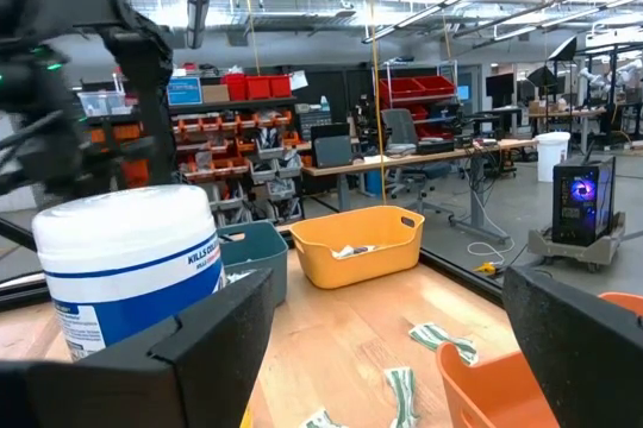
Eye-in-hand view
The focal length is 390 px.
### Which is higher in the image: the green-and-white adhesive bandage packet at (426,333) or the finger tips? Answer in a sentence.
In the image, the finger tips appear higher than the green-and-white adhesive bandage packet at (426,333).

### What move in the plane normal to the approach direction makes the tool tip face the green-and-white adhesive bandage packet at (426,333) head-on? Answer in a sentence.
The offset is 0.076 metres to the right and 0.225 metres down.

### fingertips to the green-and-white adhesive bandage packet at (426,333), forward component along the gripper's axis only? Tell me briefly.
Still 0.269 metres.

